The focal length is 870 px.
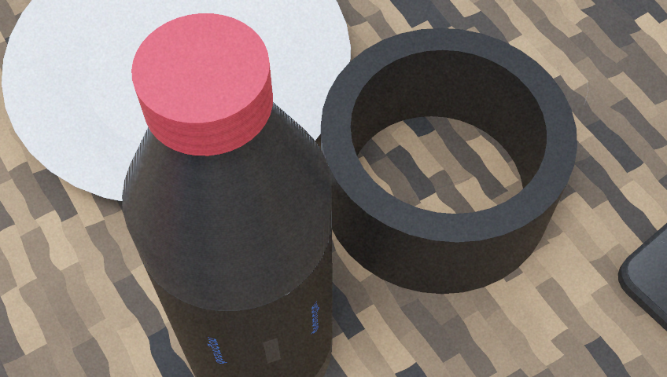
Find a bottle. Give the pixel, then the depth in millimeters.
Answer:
(230,205), 208 millimeters

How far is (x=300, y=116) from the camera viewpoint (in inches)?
15.08

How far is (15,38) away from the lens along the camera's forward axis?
40.1 cm

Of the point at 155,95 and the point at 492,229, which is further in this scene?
the point at 492,229

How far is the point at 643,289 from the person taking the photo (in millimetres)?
347

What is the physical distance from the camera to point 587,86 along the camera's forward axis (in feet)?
1.334

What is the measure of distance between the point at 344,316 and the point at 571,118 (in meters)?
0.119

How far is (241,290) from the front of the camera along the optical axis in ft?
0.745

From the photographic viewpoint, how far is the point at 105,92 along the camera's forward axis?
0.400 metres

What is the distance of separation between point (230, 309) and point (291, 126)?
0.177 feet

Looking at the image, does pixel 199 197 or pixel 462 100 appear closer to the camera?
pixel 199 197

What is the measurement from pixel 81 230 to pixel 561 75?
0.229 metres

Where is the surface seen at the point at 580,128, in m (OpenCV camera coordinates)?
(0.112, -0.027, 0.395)

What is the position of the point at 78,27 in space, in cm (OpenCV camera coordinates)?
(-12.1, -7.7, 41.3)

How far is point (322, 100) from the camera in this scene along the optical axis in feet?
1.264

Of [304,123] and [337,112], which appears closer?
[337,112]

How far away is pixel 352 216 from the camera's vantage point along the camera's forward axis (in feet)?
1.090

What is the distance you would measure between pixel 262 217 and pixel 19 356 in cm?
17.7
